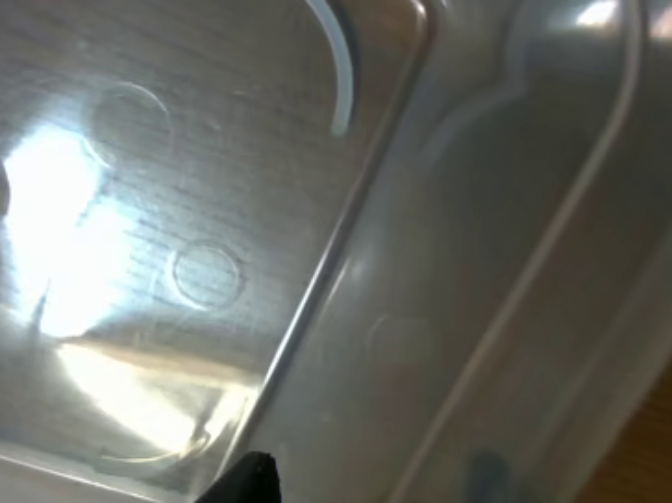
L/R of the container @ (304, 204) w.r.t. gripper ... left
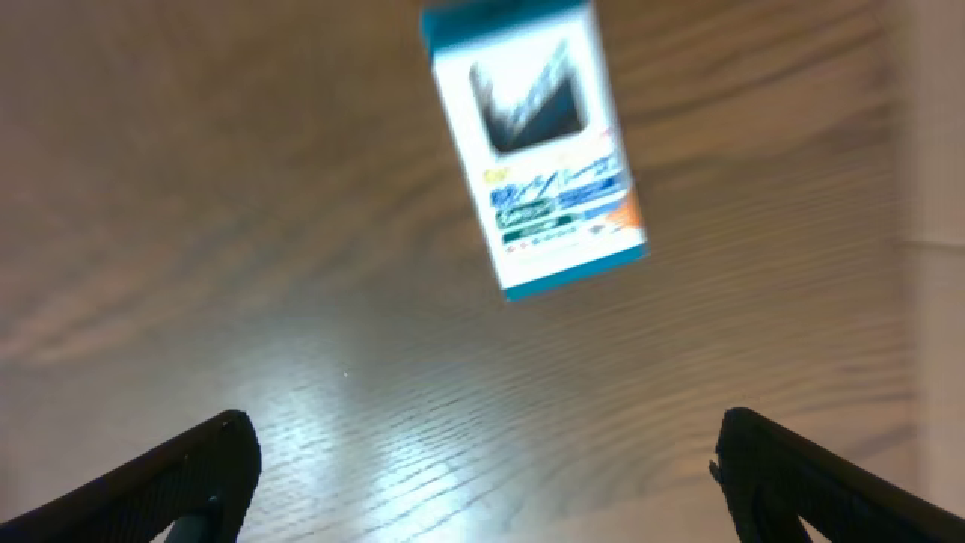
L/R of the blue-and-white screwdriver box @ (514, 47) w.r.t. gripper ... right
